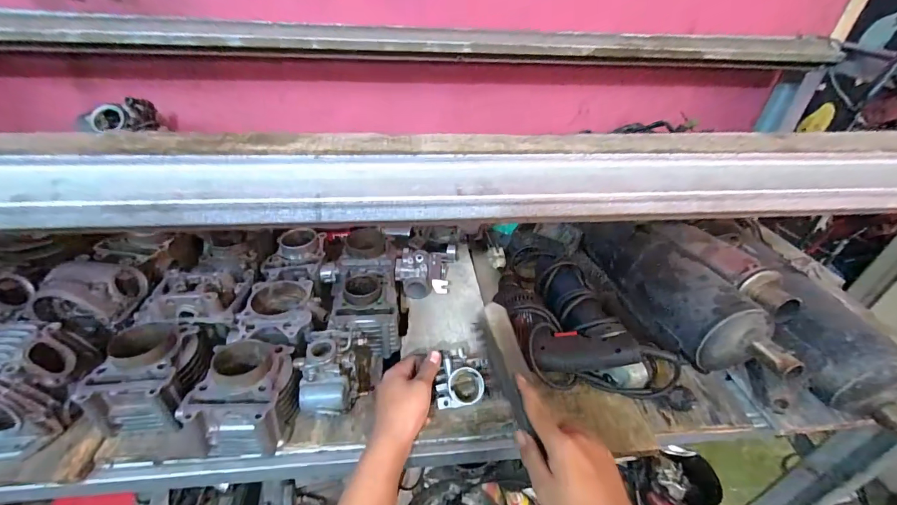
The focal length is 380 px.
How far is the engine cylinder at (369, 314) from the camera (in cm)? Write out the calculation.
Endpoints: (383, 274), (383, 359)
True size: about 13.6 cm
Apparent size = 359 - 274 = 85 px
Depth = focal length * true size / apparent size = 380 * 13.6 / 85 = 60.8 cm
